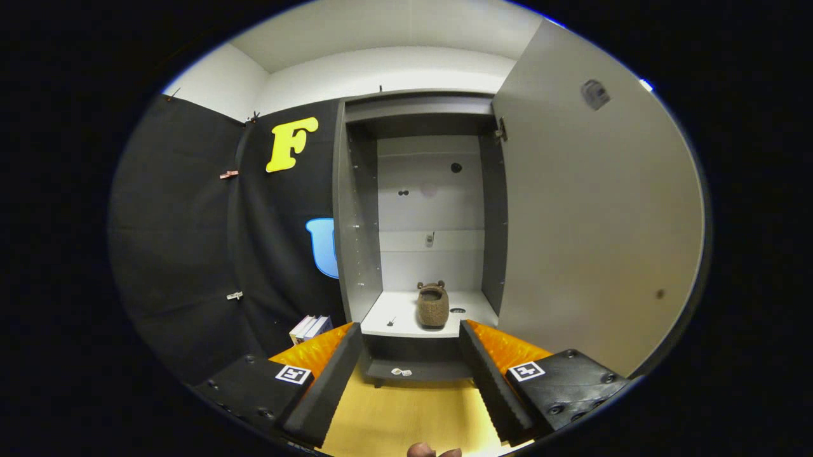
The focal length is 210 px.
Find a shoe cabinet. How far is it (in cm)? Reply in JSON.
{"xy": [419, 209], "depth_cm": 67.4}
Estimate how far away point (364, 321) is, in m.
0.478
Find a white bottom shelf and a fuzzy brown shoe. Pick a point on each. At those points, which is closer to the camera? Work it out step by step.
White bottom shelf: at (406, 317), depth ~ 49.6 cm
Fuzzy brown shoe: at (432, 305), depth ~ 44.9 cm
Comparison: 44.9 < 49.6
Answer: fuzzy brown shoe
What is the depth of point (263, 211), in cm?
76.6
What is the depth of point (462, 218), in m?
0.663
